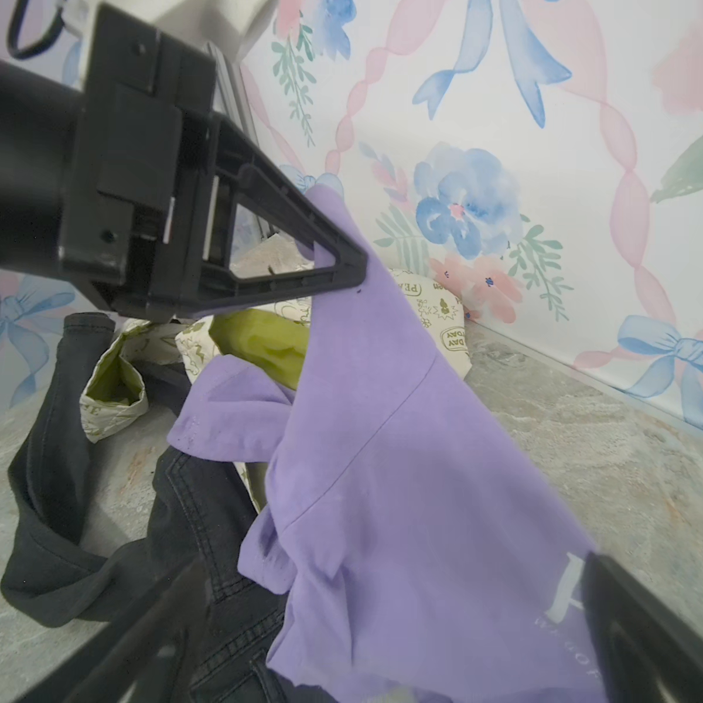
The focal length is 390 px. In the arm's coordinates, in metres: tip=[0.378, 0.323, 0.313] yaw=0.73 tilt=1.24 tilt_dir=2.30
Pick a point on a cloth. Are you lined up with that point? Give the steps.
Cloth: at (61, 584)
Going straight down, the gripper lands: below the image
Offset right in the image ≈ -0.288 m
Offset up in the image ≈ 0.077 m
Image right, in the arm's axes = (cos(yaw), sin(yaw)) = (cos(0.73), sin(0.73)) = (0.745, 0.667)
Image up, in the arm's axes = (-sin(yaw), cos(yaw)) = (-0.667, 0.745)
Move = offset right × image right + offset up × image up = -0.288 × (0.745, 0.667) + 0.077 × (-0.667, 0.745) = (-0.266, -0.135) m
Goal = tip + move = (0.378, 0.323) + (-0.266, -0.135) = (0.112, 0.188) m
Distance to move = √((-0.266)² + (-0.135)²) = 0.298 m
Lined up (within 0.02 m)? 0.298 ≥ 0.02, so no
